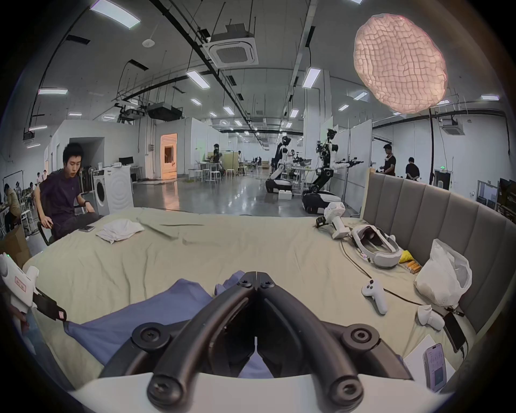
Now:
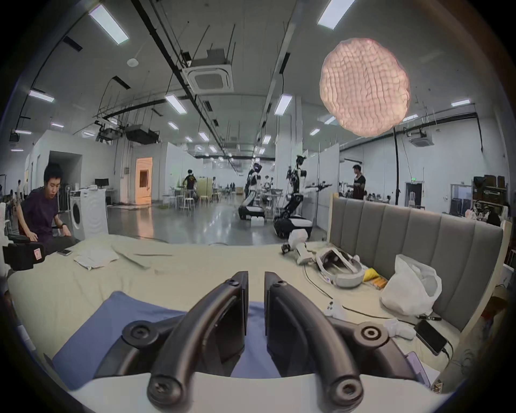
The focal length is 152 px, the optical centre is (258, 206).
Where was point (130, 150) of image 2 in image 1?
[153, 128]
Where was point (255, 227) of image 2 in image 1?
[282, 200]
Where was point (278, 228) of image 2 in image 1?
[307, 202]
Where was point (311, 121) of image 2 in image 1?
[339, 96]
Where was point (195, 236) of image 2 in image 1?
[220, 208]
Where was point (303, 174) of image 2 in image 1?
[334, 148]
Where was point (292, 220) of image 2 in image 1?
[321, 195]
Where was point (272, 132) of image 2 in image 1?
[300, 105]
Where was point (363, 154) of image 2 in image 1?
[393, 135]
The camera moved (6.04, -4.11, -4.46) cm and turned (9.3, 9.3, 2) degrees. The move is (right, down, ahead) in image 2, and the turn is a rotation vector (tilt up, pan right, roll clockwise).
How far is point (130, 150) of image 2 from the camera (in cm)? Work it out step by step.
Match in image 1: (153, 128)
Lens distortion: too large to triangulate
Depth by eye ≈ 535.7 cm
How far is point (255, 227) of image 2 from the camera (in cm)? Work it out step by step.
Match in image 1: (282, 200)
Lens distortion: small
With the camera's turn undone = (282, 200) rotated by (-9.3, -9.3, -2) degrees = (257, 224)
Disparity in y = 224 − 227 = -3 px, too small to triangulate
Depth by eye ≈ 342.7 cm
